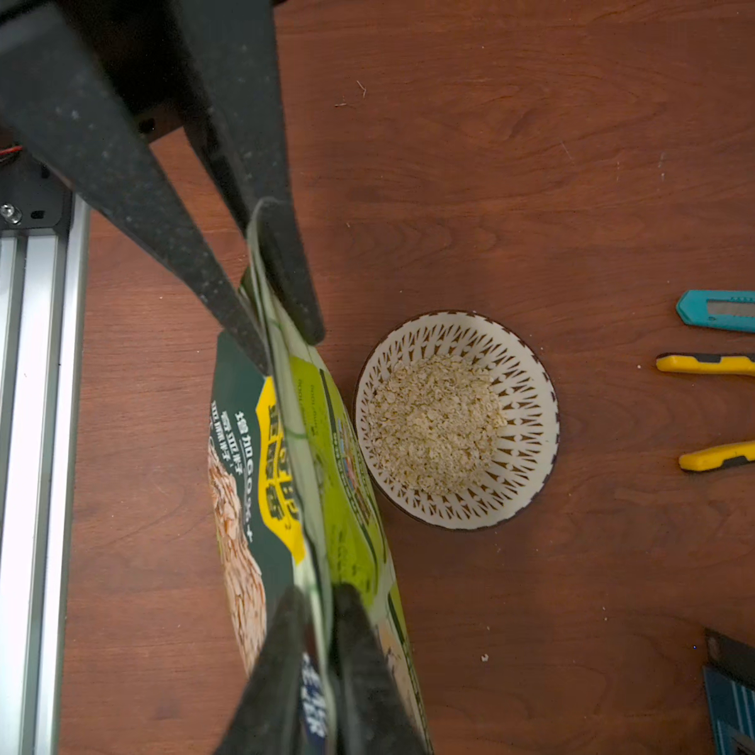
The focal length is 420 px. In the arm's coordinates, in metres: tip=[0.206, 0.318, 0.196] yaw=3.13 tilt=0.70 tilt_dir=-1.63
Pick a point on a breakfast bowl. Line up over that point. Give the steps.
Breakfast bowl: at (526, 470)
Going straight down, the gripper lands at: (325, 612)
Error right in the image ≈ 0.123 m
Error up in the image ≈ 0.032 m
Image right, in the arm's axes = (cos(yaw), sin(yaw)) = (cos(3.13), sin(3.13)) = (-1.000, 0.012)
Image up, in the arm's axes = (-sin(yaw), cos(yaw)) = (-0.012, -1.000)
Move = error right × image right + error up × image up = 0.123 × (-1.000, 0.012) + 0.032 × (-0.012, -1.000) = (-0.123, -0.031) m
New position = tip + move = (0.206, 0.318) + (-0.123, -0.031) = (0.083, 0.287) m
Distance to move = √((-0.123)² + (-0.031)²) = 0.127 m
Already lined up (within 0.02 m)? 0.127 ≥ 0.02, so no
